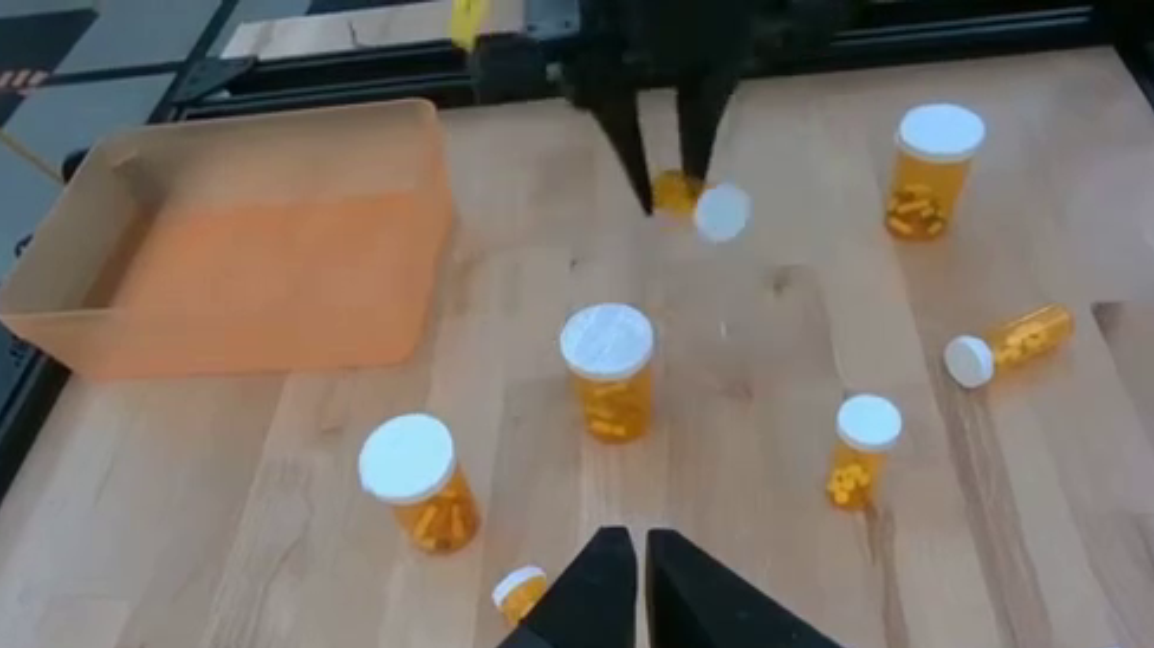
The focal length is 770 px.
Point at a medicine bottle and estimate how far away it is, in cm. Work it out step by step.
Pixel: (410, 469)
Opposite edges: (395, 510), (456, 454)
Size in pixels = sqrt((456 - 395)^2 + (510 - 454)^2) = 83 px
Real size ≈ 3.6 cm
Distance = focal length * real size / size in pixels = 770 * 3.6 / 83 = 33.4 cm
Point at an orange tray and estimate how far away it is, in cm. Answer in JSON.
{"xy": [237, 249], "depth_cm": 55.3}
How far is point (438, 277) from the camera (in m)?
0.51
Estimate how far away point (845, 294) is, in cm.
45.0
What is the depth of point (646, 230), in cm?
50.4
